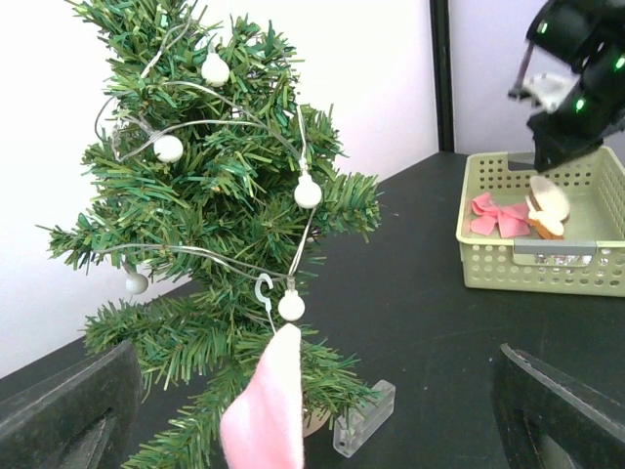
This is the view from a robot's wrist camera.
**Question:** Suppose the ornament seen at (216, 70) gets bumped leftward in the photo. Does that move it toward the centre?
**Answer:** no

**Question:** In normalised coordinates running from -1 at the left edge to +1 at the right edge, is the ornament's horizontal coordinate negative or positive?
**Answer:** negative

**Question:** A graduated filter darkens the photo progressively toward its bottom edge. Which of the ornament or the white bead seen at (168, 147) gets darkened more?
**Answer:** the white bead

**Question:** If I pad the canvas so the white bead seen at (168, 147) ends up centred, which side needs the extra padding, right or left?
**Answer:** left

